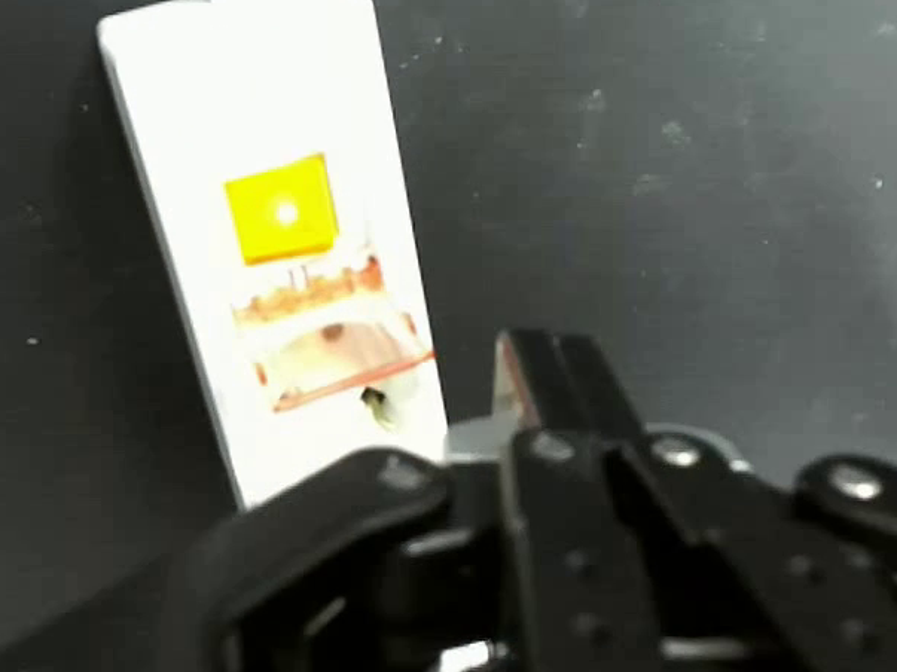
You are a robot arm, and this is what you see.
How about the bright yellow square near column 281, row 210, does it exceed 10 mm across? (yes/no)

Yes

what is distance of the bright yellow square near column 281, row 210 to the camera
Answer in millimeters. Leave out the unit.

232

